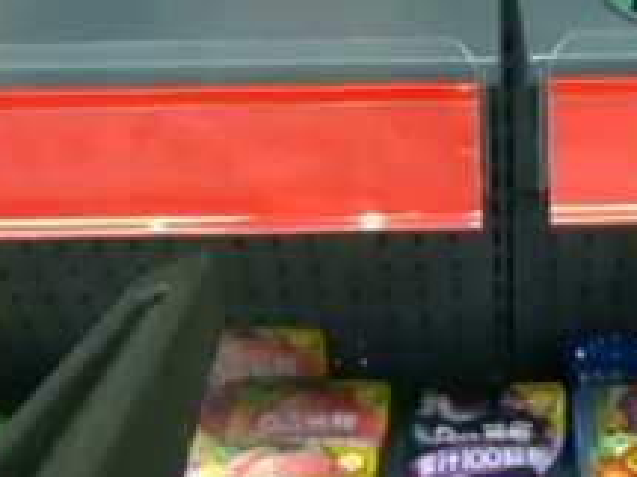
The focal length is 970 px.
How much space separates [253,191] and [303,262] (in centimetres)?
41.4

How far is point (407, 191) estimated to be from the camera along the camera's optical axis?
264mm

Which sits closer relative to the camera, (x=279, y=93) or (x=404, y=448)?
(x=279, y=93)

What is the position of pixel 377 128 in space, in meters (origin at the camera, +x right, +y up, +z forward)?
(0.017, 0.029, 0.261)

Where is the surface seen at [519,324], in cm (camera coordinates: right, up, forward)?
(14.9, -6.3, 69.5)

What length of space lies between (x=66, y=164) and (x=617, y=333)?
50.5 centimetres

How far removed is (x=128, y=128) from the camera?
10.80 inches

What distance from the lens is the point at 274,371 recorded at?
73.4 cm

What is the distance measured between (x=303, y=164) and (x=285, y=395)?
473mm

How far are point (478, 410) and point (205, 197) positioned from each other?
44.6cm

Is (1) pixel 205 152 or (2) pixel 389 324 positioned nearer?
(1) pixel 205 152

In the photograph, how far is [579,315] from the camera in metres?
0.68

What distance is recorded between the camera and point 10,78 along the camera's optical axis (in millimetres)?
280

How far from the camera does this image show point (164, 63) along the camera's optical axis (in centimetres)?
27.0

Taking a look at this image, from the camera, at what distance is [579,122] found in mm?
252

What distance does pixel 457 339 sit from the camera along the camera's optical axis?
2.335 feet

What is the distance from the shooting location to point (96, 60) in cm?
27.6

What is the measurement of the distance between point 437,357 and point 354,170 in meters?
0.48

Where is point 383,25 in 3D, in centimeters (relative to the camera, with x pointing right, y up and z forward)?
(2.0, 6.0, 28.1)

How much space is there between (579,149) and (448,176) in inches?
1.41

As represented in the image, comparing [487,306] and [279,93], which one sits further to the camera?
[487,306]
